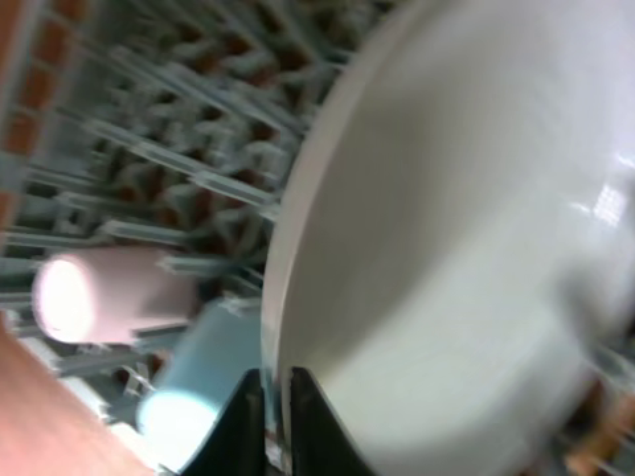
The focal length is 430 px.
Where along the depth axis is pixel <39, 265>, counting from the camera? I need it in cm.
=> I'd estimate 38.3 centimeters.
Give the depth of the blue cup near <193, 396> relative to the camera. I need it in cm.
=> Its depth is about 20.0 centimeters.
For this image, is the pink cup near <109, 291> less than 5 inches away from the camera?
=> No.
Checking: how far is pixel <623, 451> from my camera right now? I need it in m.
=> Approximately 0.210 meters.
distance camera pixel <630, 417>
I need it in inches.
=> It's about 8.2 inches away.
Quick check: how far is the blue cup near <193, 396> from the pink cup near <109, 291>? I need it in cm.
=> I get 9.2 centimeters.
